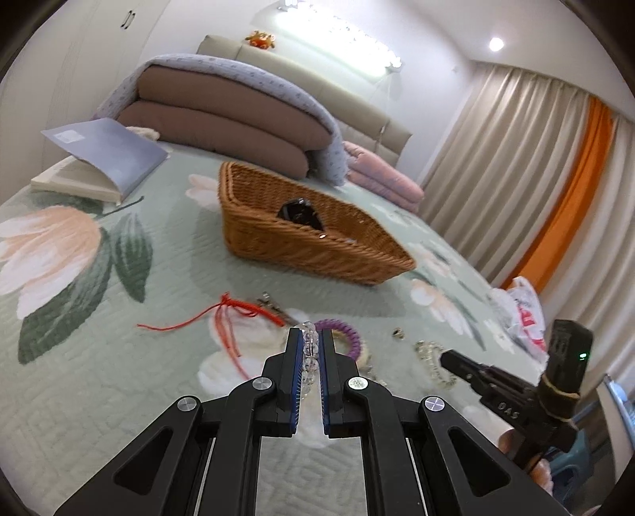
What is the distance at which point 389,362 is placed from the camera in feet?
0.781

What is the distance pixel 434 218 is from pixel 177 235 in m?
2.273

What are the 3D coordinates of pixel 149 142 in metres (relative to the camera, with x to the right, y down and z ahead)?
(-0.330, -0.262, 0.365)

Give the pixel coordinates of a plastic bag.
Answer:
(524,314)

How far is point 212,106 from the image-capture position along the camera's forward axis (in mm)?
509

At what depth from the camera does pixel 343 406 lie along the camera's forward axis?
0.071 m

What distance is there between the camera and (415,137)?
2012mm

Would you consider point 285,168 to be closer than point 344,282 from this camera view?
No

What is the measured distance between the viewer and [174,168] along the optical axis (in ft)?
1.264

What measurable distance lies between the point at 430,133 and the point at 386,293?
7.994 feet

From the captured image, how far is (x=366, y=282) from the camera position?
1.143ft

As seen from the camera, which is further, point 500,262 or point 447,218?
point 447,218

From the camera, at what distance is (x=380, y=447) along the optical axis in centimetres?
4.9

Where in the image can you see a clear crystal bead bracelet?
(310, 357)

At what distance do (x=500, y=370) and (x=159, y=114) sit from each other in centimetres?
84.7

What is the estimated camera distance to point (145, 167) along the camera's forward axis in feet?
0.993

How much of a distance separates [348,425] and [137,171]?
0.398 meters

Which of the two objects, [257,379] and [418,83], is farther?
[418,83]

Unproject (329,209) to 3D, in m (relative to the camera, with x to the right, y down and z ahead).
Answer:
(0.030, -0.112, 0.429)

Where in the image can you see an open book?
(99, 159)
